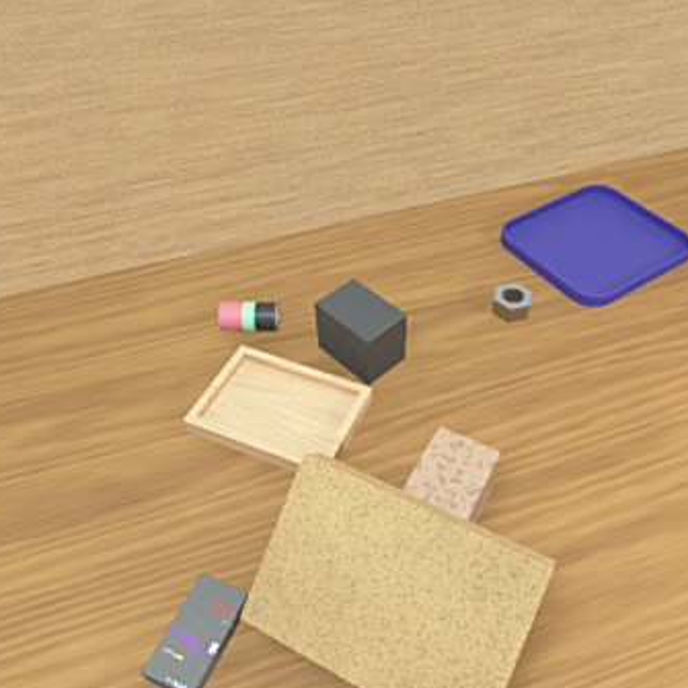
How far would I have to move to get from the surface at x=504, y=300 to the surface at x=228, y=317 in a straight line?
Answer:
Roughly 0.24 m
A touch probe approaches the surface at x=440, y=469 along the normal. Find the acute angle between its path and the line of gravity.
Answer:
Roughly 0 deg
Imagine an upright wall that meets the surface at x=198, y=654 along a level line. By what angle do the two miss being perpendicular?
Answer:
Roughly 1 deg
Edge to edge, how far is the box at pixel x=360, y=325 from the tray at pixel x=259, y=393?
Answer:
Roughly 0.01 m
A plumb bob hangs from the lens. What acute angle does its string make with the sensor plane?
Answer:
Roughly 46 deg
